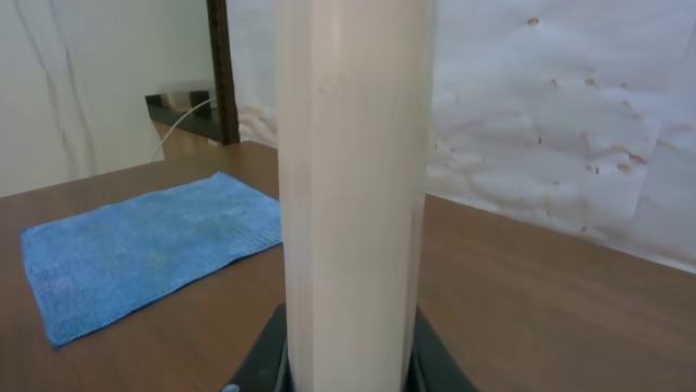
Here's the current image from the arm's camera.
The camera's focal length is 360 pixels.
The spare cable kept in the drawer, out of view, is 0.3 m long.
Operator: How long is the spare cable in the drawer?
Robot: 0.3 m
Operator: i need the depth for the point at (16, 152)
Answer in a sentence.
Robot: I'd say 128.0 centimetres.
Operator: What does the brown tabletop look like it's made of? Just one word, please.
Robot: Wood
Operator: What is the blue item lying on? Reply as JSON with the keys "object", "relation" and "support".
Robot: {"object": "blue cloth", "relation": "on", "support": "brown surface"}
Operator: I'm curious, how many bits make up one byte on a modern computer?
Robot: Eight bits
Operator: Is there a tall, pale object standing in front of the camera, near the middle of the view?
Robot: Yes, a tall, pale object fills the middle of the view.
